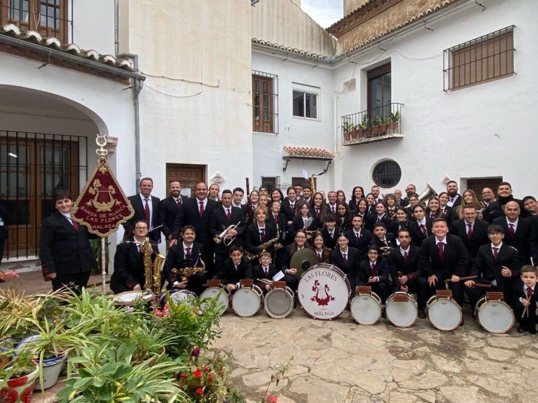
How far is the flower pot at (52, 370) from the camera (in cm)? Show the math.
Opposite edges: (64, 354), (35, 390)
Physical size: about 29.6 cm
Apparent size = sqrt((64 - 35)^2 + (390 - 354)^2) = 46 px
Focal length: about 380 px
Distance from the camera = focal length * physical size / apparent size = 380 * 29.6 / 46 = 244.5 cm
